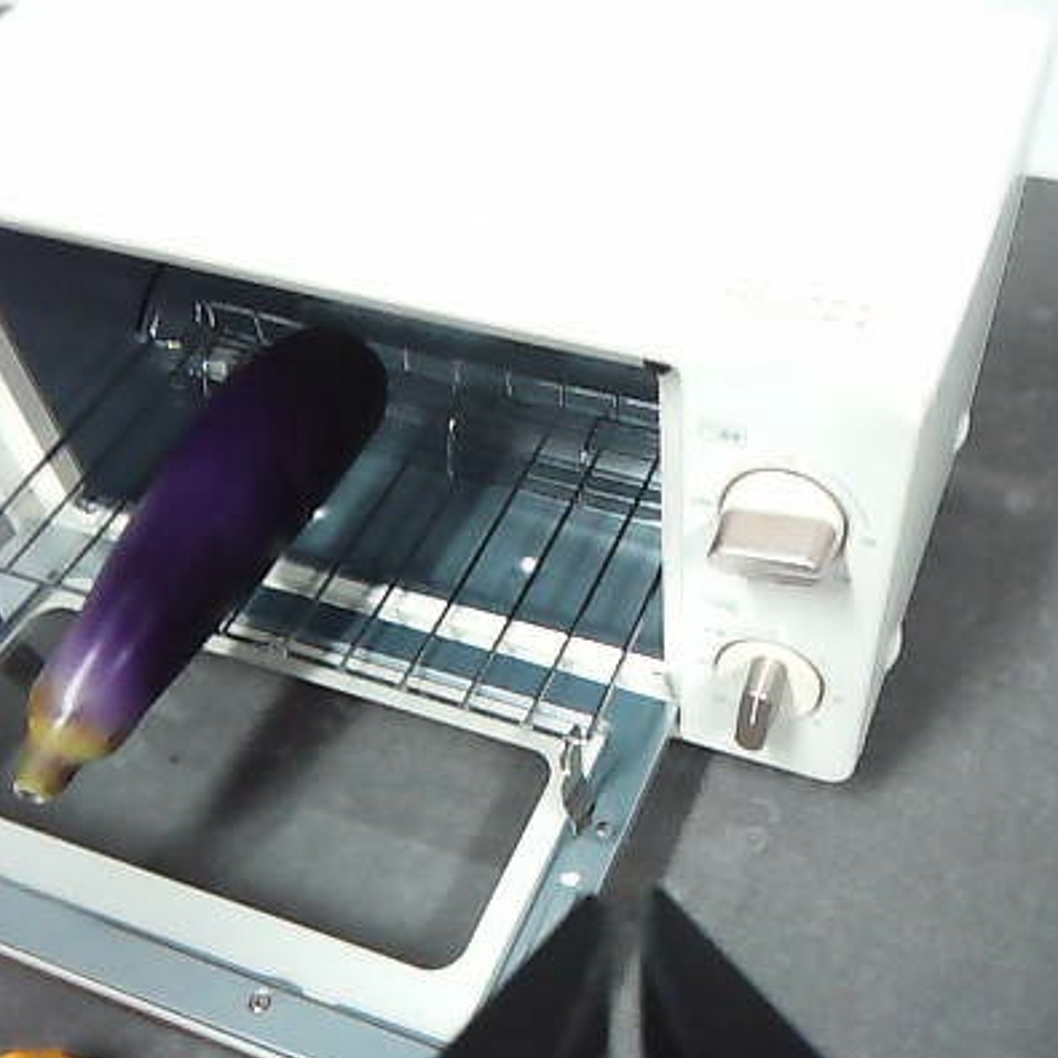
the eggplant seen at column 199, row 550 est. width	0.048 m
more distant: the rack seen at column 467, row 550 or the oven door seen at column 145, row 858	the rack
